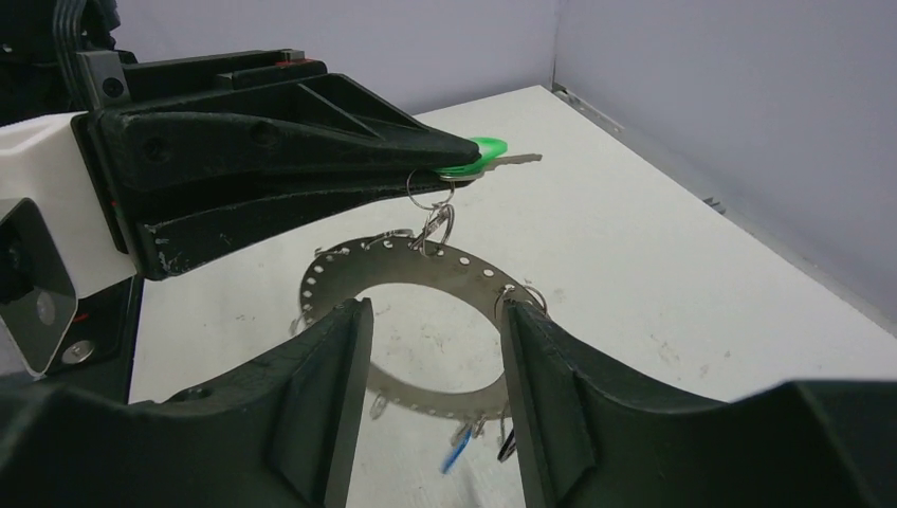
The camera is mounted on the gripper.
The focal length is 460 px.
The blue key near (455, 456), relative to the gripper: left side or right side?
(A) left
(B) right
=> (B) right
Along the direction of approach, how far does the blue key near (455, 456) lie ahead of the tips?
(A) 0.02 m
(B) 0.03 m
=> (B) 0.03 m
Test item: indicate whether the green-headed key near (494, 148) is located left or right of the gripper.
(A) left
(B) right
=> (B) right
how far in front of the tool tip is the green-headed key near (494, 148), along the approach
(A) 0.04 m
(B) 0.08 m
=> (B) 0.08 m
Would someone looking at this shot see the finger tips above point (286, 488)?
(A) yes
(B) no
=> (A) yes
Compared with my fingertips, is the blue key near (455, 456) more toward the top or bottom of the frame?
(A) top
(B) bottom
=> (B) bottom
